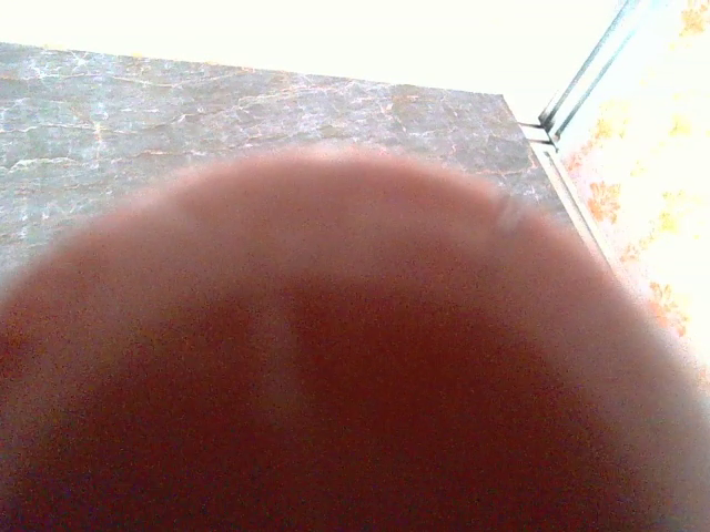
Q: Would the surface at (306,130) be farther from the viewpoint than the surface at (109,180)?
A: yes
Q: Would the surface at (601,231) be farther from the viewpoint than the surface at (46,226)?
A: yes
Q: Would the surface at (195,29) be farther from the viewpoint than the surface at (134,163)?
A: yes
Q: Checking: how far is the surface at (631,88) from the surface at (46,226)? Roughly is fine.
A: Straight line: 56 centimeters.
